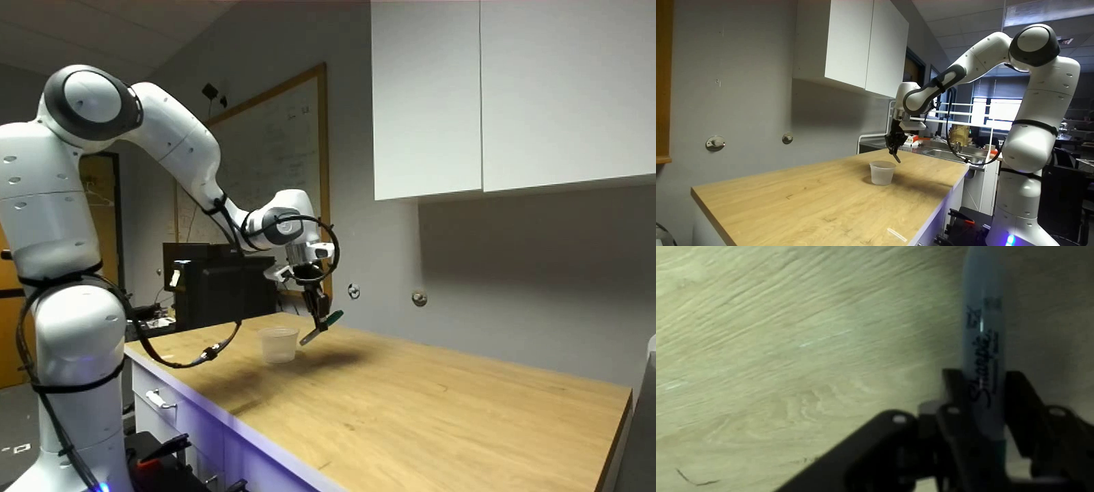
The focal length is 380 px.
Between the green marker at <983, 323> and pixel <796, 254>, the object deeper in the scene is pixel <796, 254>.
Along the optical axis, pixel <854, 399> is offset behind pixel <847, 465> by two hundred four millimetres.
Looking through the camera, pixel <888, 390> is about two hundred ninety-four millimetres away.
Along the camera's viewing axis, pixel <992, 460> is ninety-two millimetres out.
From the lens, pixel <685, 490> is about three hundred eighty-one millimetres away.
